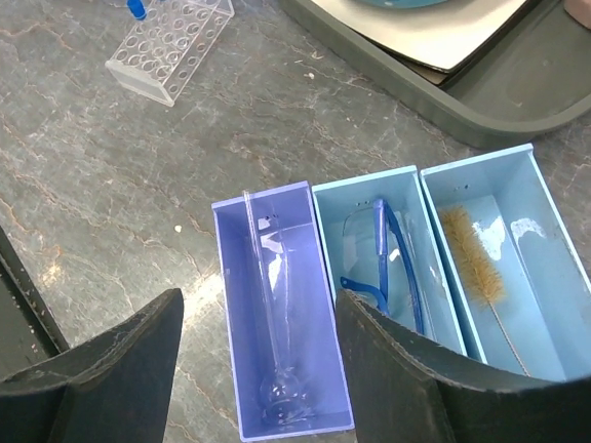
- I need to line up with the light blue tray at (547, 308). How far sideways?
- 209 mm right
- Tool tip moves 30 mm along its heading. Still short of the light blue tray at (547, 308) afterwards? Yes or no?
- yes
